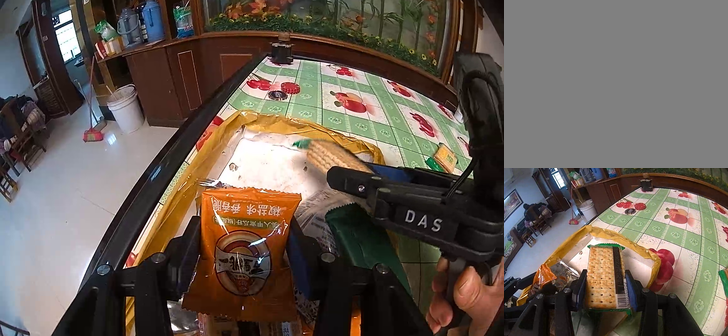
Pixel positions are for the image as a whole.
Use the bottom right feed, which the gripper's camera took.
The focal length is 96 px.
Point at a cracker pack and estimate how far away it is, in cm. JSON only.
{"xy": [604, 277], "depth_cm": 10.5}
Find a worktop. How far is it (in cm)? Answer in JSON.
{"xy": [681, 233], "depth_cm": 16.9}
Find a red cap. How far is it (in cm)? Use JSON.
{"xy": [640, 206], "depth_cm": 27.8}
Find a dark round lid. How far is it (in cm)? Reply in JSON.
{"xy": [630, 211], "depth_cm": 28.5}
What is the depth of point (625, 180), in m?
1.026
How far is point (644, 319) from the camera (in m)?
0.044
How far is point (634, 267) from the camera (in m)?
0.161
